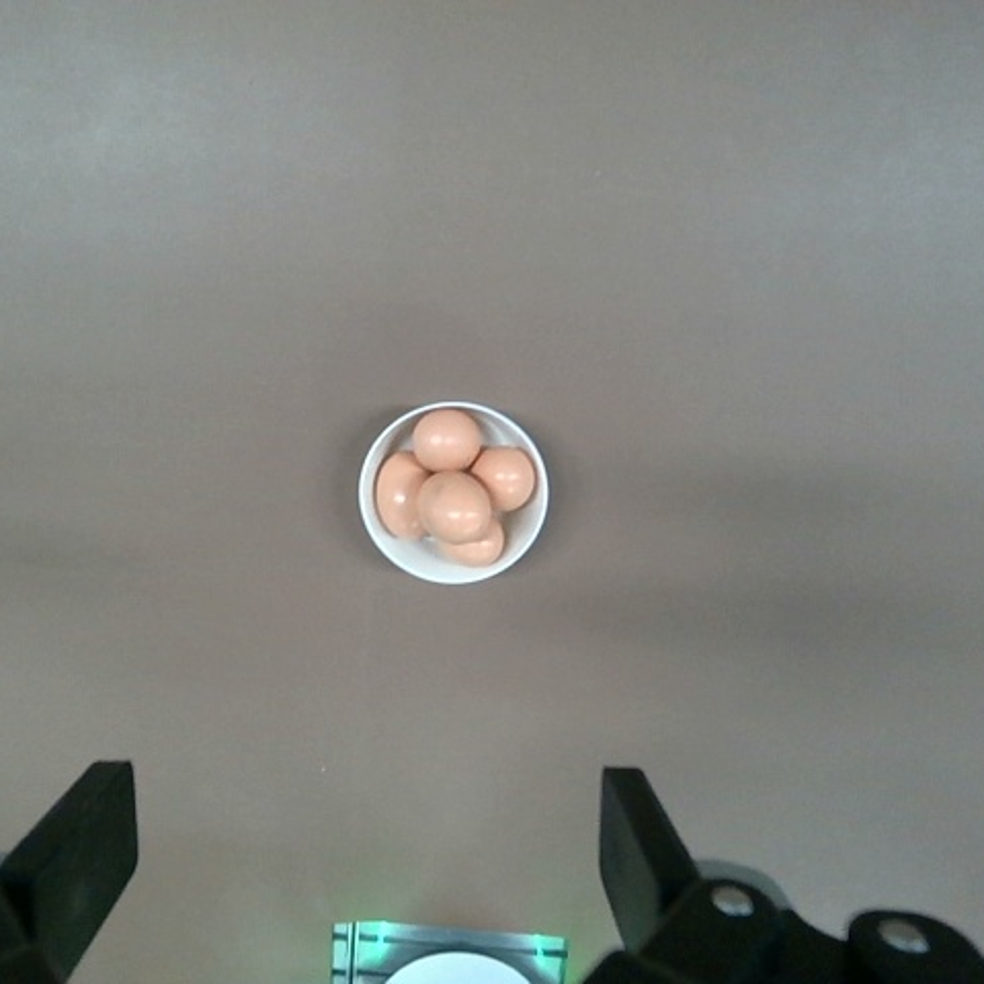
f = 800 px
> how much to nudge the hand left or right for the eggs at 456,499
My estimate is 3.1 cm right.
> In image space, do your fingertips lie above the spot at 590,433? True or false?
False.
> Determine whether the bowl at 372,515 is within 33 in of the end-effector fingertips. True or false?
true
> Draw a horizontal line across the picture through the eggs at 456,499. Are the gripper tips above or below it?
The gripper tips appear below the eggs at 456,499 in the picture.
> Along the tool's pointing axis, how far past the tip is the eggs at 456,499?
About 31.9 cm along the axis.
